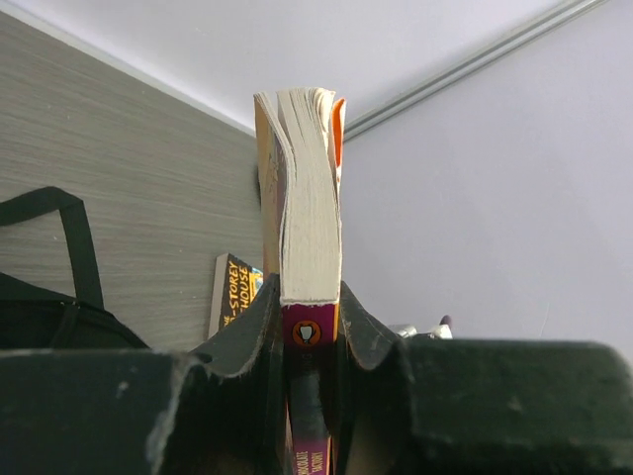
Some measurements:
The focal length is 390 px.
1. How far is the book at pixel [310, 188] away from the surface at [432, 103]?
(A) 82.5 cm
(B) 173.4 cm
(C) 39.2 cm
A
2. Does the book at pixel [310, 188] lie farther from the camera than the surface at [618, 207]?
(A) Yes
(B) No
B
3. Measure how far the surface at [226, 80] and the surface at [384, 306] are from each other.
(A) 31.1 cm
(B) 54.0 cm
B
4. Estimate the camera's range to the surface at [384, 306].
(A) 83.4 cm
(B) 12.2 cm
(C) 23.2 cm
(D) 44.0 cm
A
5. i need the depth for the surface at [221, 50]
(A) 39.5 cm
(B) 59.9 cm
B
6. Depth reading at the surface at [432, 103]?
(A) 83.6 cm
(B) 55.2 cm
A
7. Compute the depth of the surface at [226, 80] in camera coordinates.
(A) 96.3 cm
(B) 66.2 cm
(C) 45.4 cm
B
8. the depth at the surface at [614, 201]?
(A) 65.9 cm
(B) 42.1 cm
(C) 103.1 cm
A
